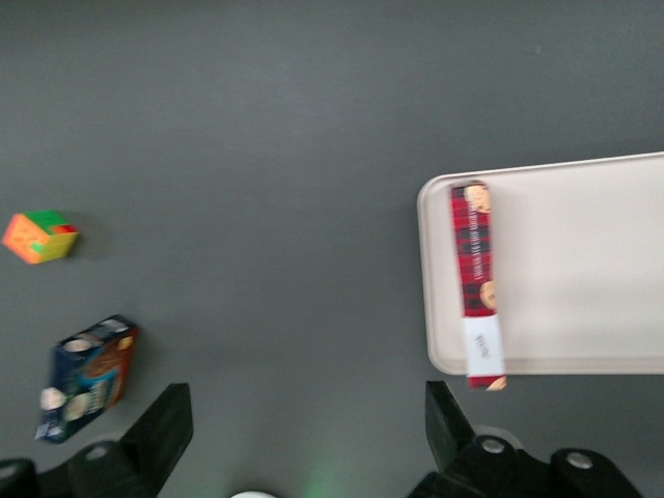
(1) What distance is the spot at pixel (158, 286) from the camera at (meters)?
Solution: 0.630 m
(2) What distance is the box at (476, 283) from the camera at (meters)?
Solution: 0.435 m
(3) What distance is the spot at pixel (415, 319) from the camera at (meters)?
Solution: 0.552 m
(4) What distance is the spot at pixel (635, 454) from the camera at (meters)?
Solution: 0.526 m
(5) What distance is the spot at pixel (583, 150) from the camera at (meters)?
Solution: 0.470 m
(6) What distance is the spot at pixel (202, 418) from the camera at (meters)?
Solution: 0.662 m
